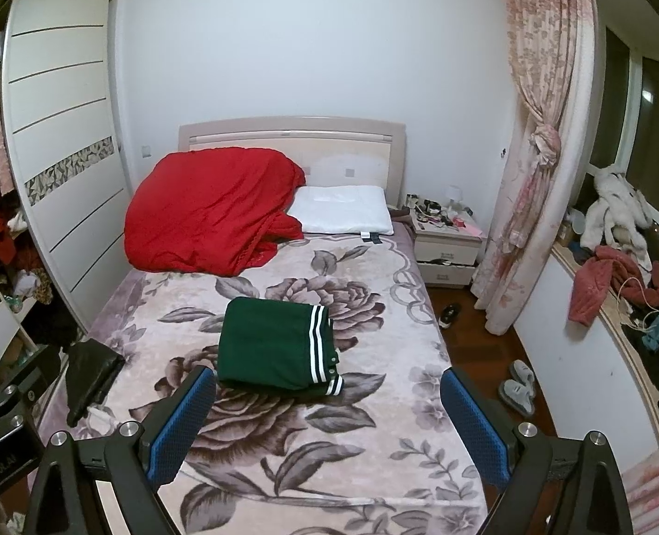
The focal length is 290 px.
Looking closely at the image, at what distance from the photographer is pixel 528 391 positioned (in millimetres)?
1254

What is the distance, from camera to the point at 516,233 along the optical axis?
4.284 feet

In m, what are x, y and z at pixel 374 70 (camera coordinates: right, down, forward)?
(0.253, -1.124, 1.333)

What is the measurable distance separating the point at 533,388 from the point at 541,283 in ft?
2.056

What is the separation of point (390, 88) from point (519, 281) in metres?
1.336

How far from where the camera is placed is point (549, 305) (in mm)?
1284

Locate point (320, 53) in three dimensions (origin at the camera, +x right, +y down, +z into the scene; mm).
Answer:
(-45, -1216, 1291)

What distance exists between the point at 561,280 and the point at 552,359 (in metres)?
0.454

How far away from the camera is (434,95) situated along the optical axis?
1381 millimetres

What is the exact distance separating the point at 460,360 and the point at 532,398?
1.743 ft

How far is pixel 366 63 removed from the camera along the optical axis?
4.312 feet

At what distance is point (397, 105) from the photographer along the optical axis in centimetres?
143.7

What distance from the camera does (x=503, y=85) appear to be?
4.150ft

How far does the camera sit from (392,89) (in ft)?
4.557

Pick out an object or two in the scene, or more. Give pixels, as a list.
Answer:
- window ledge (608, 315)
- black garment (91, 374)
- nightstand (448, 247)
